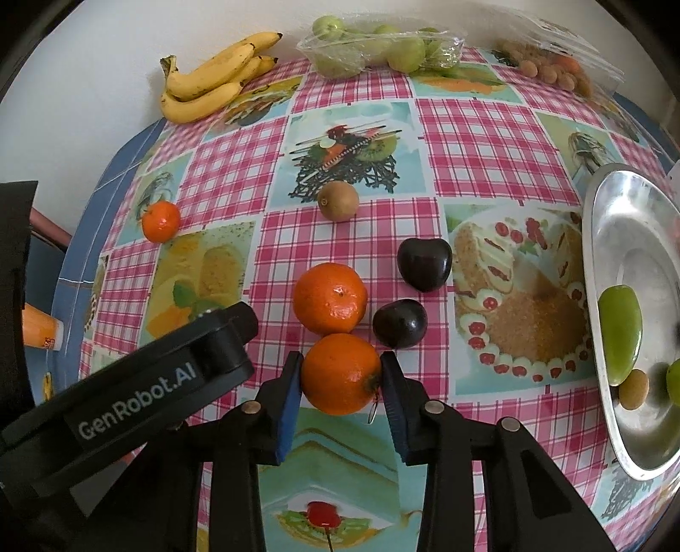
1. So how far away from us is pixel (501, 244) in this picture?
The photo places pixel (501, 244) at a depth of 13.1 cm.
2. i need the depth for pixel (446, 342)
From the lens, pixel (446, 342) is about 12.5 cm away.
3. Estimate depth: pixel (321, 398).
Seen from the camera, pixel (321, 398) lies at a depth of 9.9 cm.
